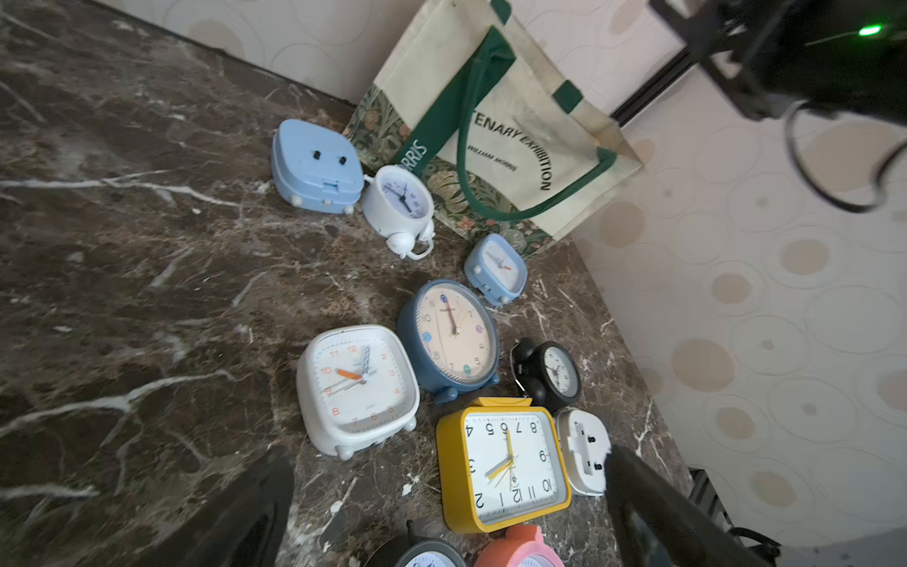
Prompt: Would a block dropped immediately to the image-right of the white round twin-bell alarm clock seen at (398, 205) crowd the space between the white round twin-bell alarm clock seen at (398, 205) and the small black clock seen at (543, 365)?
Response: yes

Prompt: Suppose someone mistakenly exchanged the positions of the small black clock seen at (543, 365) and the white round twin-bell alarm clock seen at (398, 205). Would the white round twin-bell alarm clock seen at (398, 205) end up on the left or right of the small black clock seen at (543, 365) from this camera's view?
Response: right

